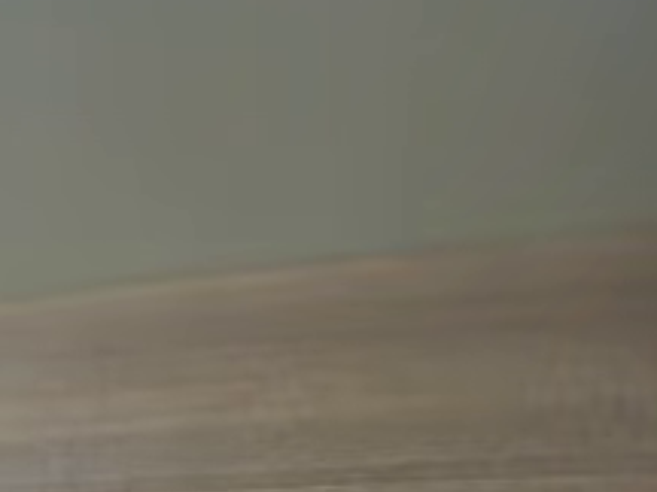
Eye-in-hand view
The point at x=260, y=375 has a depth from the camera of 51.4 centimetres.
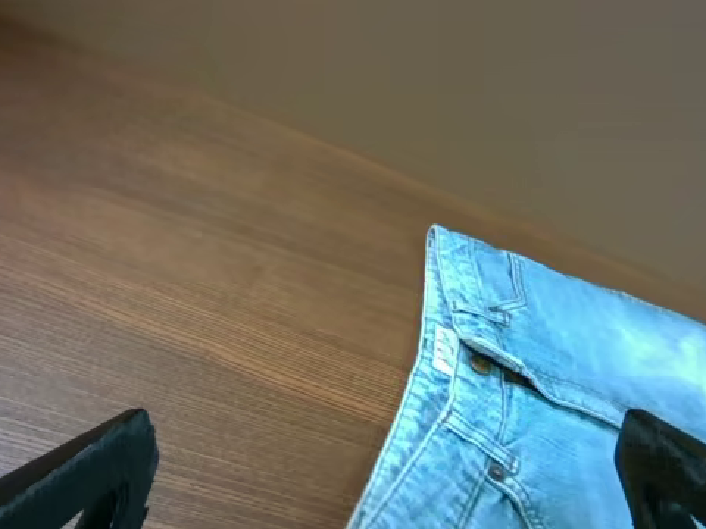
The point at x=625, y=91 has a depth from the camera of 49.8 centimetres.
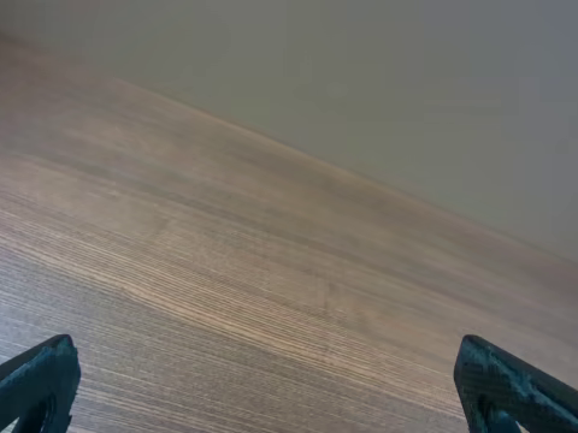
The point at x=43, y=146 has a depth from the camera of 37.6 centimetres.
